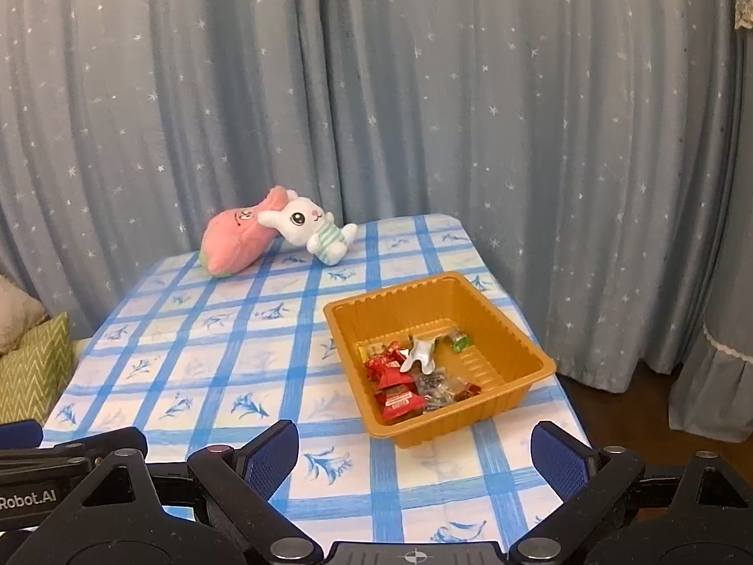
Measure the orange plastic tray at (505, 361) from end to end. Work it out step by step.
Actual size ≈ 21.5 cm
Edges: (349, 382), (513, 322)
Apparent size = √((513 - 349)² + (382 - 322)²) = 175 px
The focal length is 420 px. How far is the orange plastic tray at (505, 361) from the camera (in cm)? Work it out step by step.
Distance from the camera = focal length × actual size / apparent size = 420 × 21.5 / 175 = 51.6 cm
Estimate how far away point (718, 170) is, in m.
1.022
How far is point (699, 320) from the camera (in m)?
1.310
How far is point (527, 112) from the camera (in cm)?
94.5
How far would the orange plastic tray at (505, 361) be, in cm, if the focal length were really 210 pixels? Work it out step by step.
Distance from the camera = focal length × actual size / apparent size = 210 × 21.5 / 175 = 25.8 cm
